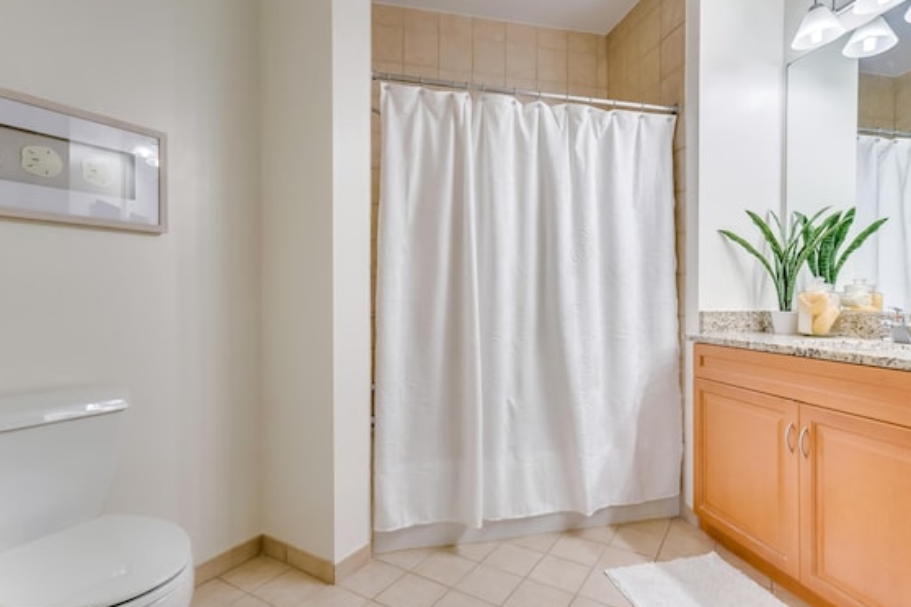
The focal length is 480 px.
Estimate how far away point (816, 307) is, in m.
1.87
